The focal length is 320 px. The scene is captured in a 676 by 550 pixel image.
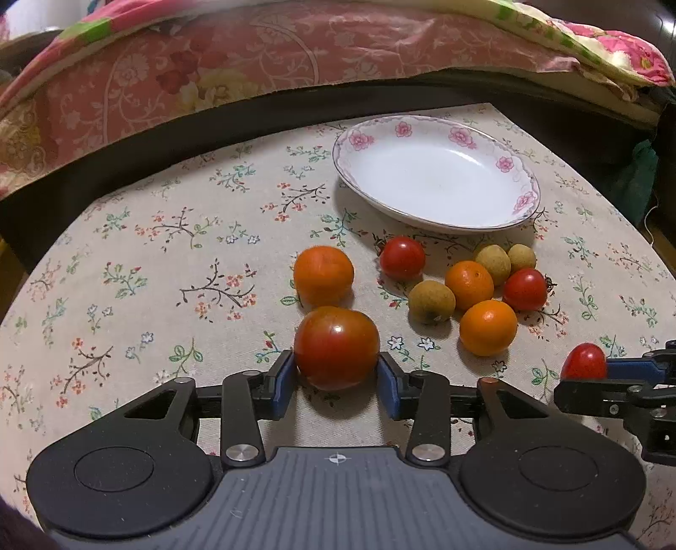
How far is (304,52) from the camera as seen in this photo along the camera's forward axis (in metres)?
0.278

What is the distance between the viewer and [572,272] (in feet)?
0.674

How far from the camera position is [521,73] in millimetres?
356

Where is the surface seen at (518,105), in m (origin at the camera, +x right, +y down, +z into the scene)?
(0.313, -0.308, 0.409)

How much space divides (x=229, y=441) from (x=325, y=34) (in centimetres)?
38.0

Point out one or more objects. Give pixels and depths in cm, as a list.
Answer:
- floral-print tablecloth (177, 262): 21.5 cm

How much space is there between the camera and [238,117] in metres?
0.304

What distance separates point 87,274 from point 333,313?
226 millimetres

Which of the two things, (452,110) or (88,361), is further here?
(452,110)

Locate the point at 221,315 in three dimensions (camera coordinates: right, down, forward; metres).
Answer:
(-0.072, 0.019, 0.188)

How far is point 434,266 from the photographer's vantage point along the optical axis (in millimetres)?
213

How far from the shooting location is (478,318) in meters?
0.156

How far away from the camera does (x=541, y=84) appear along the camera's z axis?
1.259 feet

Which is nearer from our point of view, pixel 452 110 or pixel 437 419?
pixel 437 419

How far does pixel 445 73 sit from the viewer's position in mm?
341

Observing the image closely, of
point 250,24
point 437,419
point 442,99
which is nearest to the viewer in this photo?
point 437,419

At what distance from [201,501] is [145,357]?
15.5 cm

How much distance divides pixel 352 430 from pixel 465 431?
5.9 cm
